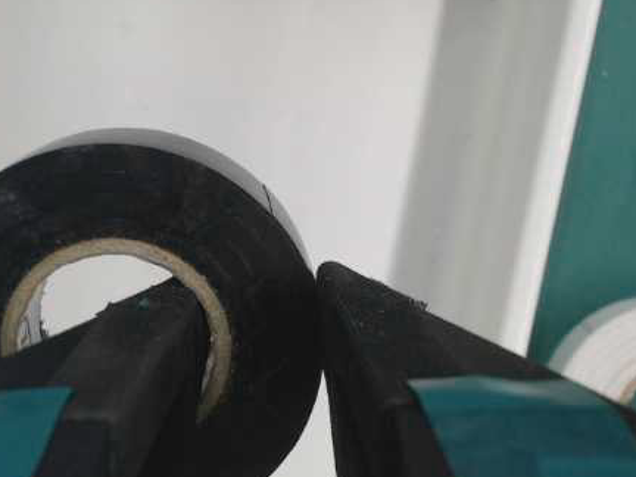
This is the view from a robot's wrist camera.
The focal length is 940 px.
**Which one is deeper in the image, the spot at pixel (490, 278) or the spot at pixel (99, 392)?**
The spot at pixel (490, 278)

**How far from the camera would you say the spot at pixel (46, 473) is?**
~8.5 cm

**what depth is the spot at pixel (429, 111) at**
~31.7 cm

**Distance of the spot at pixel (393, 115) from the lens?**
~31.7 cm

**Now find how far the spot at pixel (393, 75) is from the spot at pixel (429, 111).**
~1.7 cm

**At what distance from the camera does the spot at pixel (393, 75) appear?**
~31.6 cm

